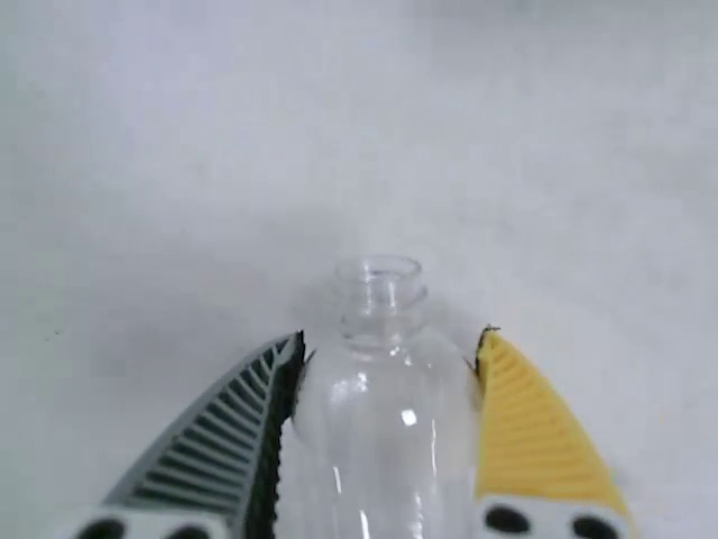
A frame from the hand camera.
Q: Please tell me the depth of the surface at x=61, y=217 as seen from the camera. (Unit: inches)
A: 5.1 in
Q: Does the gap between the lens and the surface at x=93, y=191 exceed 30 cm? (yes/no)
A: No
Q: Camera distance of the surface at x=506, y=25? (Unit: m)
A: 0.109 m
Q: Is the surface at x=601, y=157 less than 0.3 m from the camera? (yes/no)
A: Yes
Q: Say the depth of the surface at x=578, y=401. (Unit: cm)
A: 13.7 cm
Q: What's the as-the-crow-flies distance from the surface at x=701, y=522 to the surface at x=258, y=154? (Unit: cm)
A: 16.3 cm
